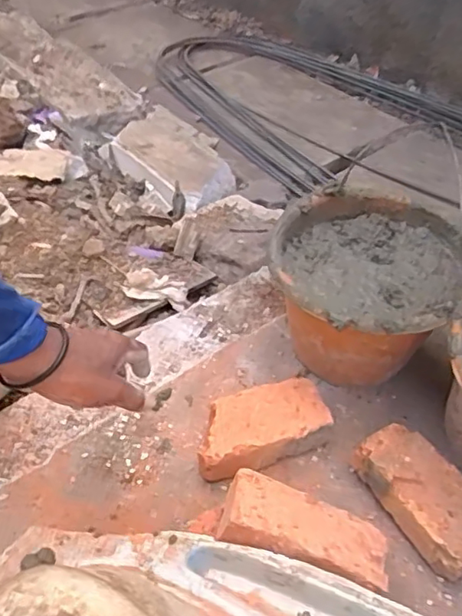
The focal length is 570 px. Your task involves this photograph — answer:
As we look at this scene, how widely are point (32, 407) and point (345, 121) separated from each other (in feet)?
4.157

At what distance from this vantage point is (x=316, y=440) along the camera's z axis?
0.681m

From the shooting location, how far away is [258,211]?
1101 mm

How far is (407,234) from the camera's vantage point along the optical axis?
761mm

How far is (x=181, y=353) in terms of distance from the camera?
0.791 meters

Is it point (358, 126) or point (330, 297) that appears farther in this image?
point (358, 126)

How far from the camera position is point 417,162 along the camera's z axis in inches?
57.50

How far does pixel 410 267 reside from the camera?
70.3cm

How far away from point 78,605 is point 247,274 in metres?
0.722

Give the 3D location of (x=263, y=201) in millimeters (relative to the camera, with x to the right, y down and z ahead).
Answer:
(66, -217, 1185)

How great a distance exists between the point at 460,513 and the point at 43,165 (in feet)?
3.100

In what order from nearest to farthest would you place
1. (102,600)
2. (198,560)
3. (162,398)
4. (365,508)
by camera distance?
(102,600)
(198,560)
(365,508)
(162,398)

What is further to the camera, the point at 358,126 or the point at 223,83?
the point at 223,83

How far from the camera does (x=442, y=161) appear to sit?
1460 millimetres

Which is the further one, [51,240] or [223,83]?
[223,83]

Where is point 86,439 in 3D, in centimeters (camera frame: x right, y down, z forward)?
(-17.0, 15.5, 67.4)

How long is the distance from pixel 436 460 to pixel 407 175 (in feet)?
3.194

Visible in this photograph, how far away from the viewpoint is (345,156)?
4.900ft

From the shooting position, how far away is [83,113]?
4.603ft

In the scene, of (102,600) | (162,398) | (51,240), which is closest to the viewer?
(102,600)

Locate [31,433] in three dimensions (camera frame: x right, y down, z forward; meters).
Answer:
(-0.240, 0.151, 0.689)

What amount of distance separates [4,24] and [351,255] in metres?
1.613

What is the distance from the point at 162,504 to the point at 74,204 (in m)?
0.652
